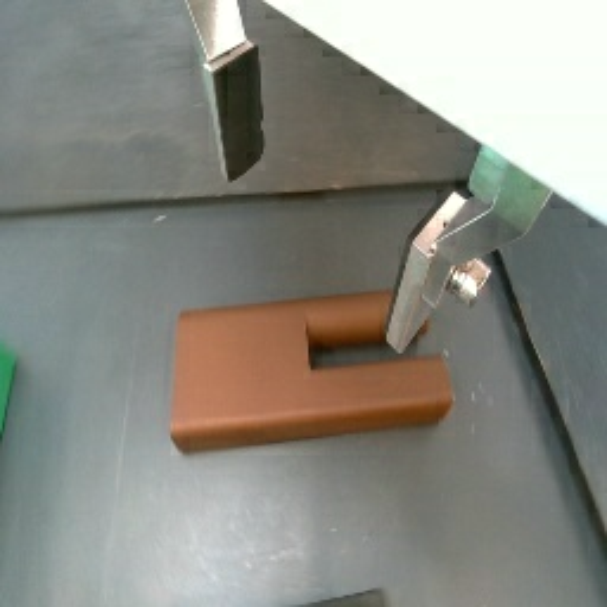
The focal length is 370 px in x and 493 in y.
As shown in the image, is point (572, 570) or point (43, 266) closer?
point (572, 570)

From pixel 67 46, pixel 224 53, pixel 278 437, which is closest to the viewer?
pixel 224 53

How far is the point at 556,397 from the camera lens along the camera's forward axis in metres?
0.21

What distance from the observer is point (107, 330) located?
0.24 metres

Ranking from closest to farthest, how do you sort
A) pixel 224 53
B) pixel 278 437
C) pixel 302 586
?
1. pixel 224 53
2. pixel 302 586
3. pixel 278 437

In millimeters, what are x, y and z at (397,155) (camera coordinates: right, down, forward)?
(77, -85, 282)

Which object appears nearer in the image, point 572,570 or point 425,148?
point 572,570

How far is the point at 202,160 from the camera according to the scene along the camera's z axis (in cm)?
27.6

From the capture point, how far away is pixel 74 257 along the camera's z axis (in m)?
0.27

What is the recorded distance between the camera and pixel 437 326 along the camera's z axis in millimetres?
242

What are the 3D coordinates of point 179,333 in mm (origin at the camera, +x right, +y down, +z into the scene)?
(-68, 13, 214)

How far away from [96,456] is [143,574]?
0.06 m

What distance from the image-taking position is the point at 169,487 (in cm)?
20.0

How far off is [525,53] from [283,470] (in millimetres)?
180

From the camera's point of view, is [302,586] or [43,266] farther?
[43,266]

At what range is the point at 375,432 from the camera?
21.2 cm

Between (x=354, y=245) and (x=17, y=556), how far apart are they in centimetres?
24.0

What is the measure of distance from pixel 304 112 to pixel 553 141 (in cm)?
22.9

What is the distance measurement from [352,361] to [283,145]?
132mm

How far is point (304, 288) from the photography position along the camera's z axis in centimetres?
25.5

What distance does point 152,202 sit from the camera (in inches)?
11.18

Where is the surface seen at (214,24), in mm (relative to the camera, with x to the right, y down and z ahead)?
(-29, -74, 130)
